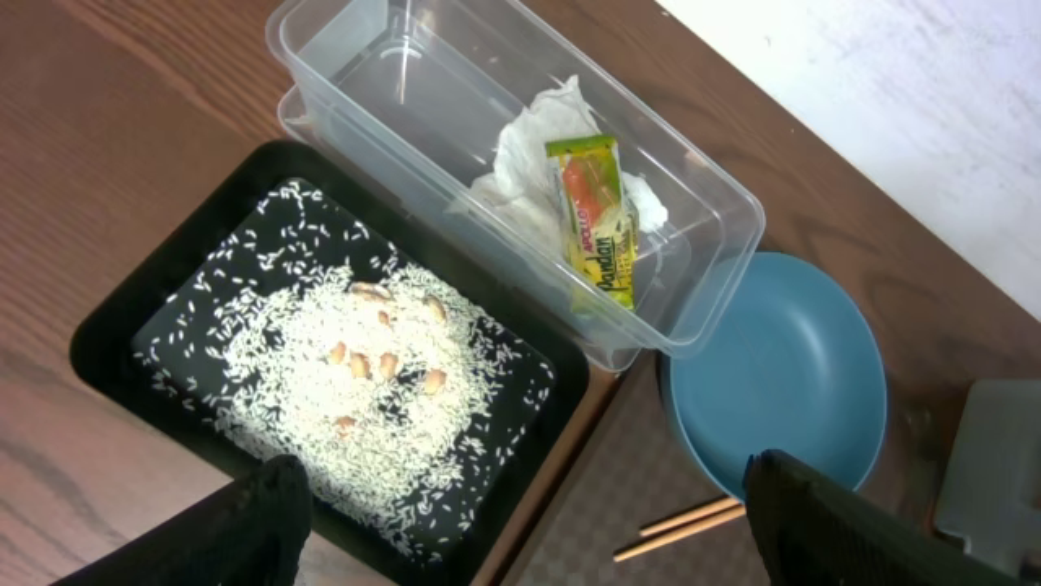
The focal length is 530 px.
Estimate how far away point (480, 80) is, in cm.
43.7
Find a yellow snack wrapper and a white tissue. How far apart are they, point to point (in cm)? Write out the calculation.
Yellow snack wrapper: pixel (583, 157), depth ≈ 39.1 cm
White tissue: pixel (514, 192), depth ≈ 40.5 cm
Offset across the image ≈ 5.6 cm
Depth offset = 40.5 - 39.1 = 1.4 cm
Total distance = √(offset across the image² + depth offset²) = √(5.6² + 1.4²) = 5.8 cm
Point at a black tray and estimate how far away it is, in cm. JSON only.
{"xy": [135, 318], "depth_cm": 33.0}
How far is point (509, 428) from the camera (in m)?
0.388
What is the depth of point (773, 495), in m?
0.087
